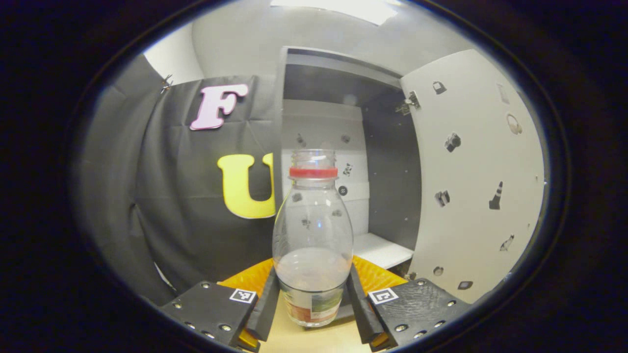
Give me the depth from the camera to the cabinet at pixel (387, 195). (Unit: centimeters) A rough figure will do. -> 51 cm.
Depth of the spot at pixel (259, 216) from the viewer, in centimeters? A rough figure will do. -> 62 cm.
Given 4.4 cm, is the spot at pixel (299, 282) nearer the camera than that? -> No.
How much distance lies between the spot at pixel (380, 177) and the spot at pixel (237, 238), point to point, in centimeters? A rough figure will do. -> 66 cm.
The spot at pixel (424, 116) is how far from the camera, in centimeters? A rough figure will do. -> 30 cm.
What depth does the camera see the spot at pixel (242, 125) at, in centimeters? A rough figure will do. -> 66 cm.
